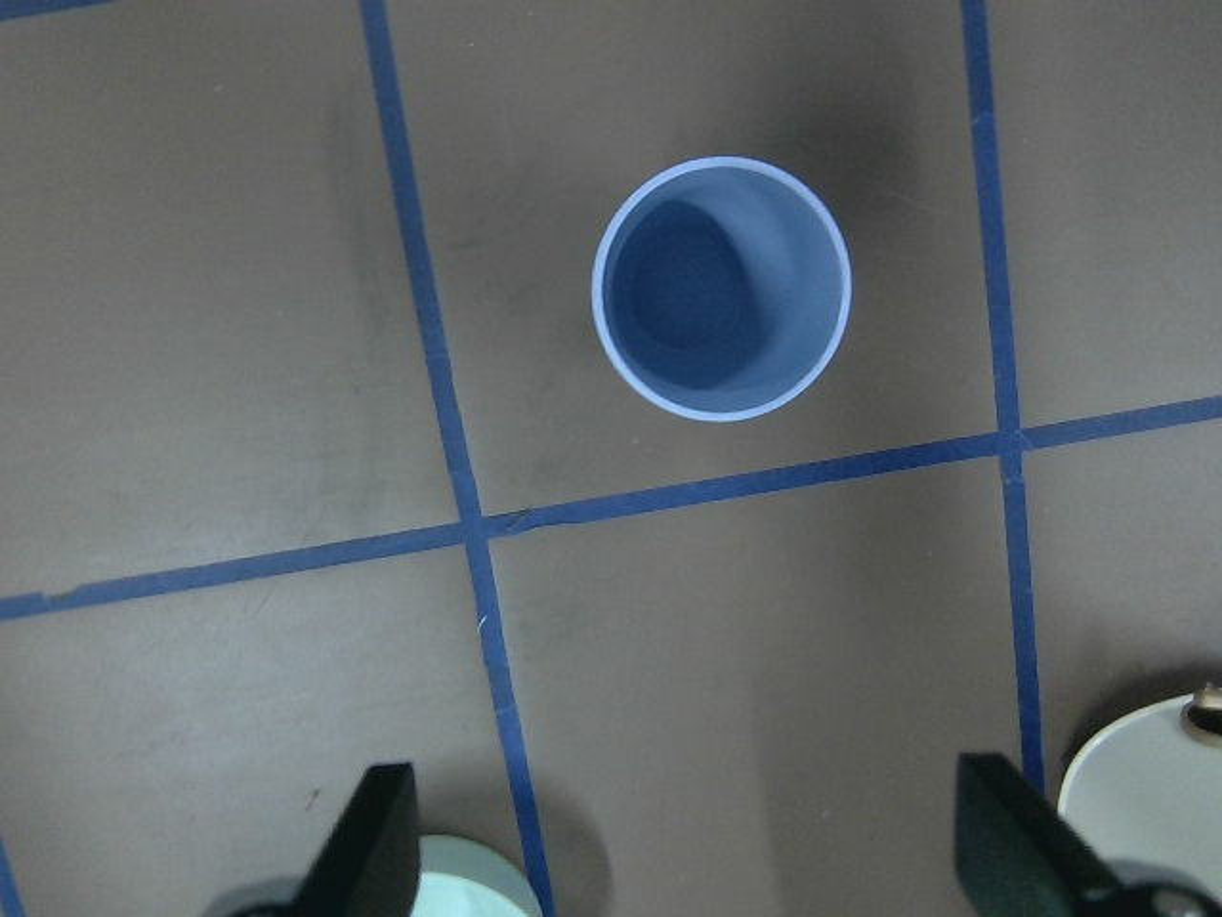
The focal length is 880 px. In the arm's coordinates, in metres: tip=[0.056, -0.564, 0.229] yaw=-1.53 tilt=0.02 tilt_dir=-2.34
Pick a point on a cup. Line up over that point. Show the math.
Cup: pixel (722, 289)
Spot straight below the gripper: (635, 534)
Gap right in the image ≈ 0.038 m
Gap up in the image ≈ 0.105 m
Image right, in the arm's axes = (cos(yaw), sin(yaw)) = (cos(-1.53), sin(-1.53)) = (0.041, -0.999)
Image up, in the arm's axes = (-sin(yaw), cos(yaw)) = (0.999, 0.041)
Move = gap right * image right + gap up * image up = 0.038 * (0.041, -0.999) + 0.105 * (0.999, 0.041) = (0.106, -0.034) m
Target = tip + move = (0.056, -0.564) + (0.106, -0.034) = (0.162, -0.598) m
Length of the move = sqrt(0.106^2 + (-0.034)^2) = 0.111 m
Already lined up (within 0.02 m)? 0.111 >= 0.02, so no
